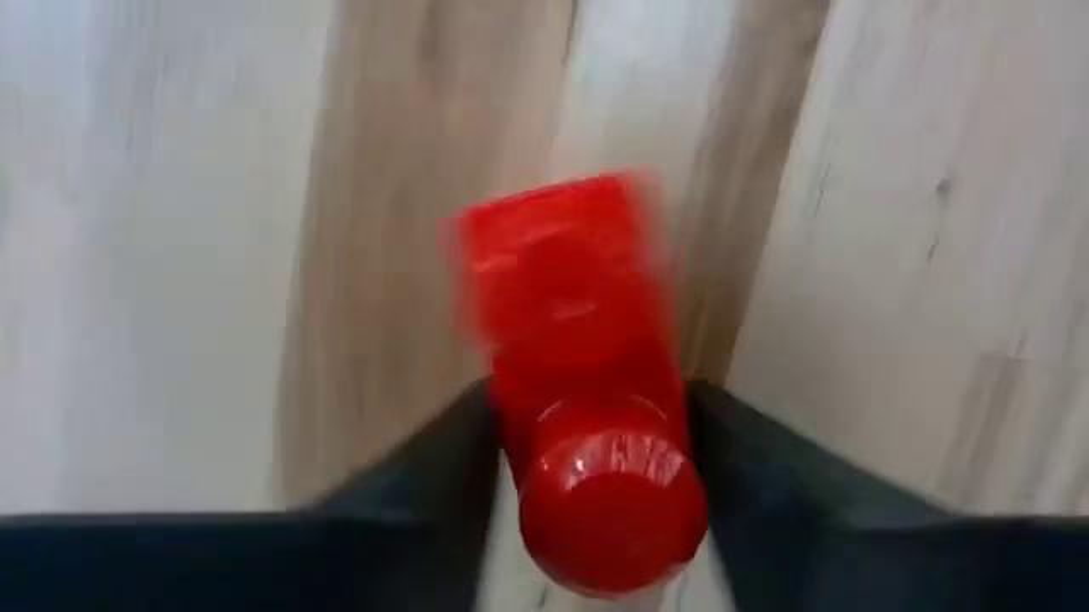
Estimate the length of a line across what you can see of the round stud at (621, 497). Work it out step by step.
Real span: about 2.5 cm
Edges: (520, 501), (702, 495)
Span in pixels = sqrt((702 - 520)^2 + (501 - 495)^2) = 182 px
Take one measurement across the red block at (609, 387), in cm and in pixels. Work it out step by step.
Real span: about 2.8 cm
Edges: (499, 411), (677, 374)
Span in pixels = sqrt((677 - 499)^2 + (411 - 374)^2) = 182 px
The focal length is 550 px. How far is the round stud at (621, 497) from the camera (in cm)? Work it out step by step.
Distance = focal length * real span / span in pixels = 550 * 2.5 / 182 = 7.6 cm
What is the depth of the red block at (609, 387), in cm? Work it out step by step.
Distance = focal length * real span / span in pixels = 550 * 2.8 / 182 = 8.5 cm
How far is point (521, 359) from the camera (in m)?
0.083
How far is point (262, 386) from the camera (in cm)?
11.0
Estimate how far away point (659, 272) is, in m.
0.105
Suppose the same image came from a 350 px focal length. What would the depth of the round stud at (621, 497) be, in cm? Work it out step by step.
Distance = focal length * real span / span in pixels = 350 * 2.5 / 182 = 4.8 cm
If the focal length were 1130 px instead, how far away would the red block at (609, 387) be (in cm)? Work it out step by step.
Distance = focal length * real span / span in pixels = 1130 * 2.8 / 182 = 17.4 cm
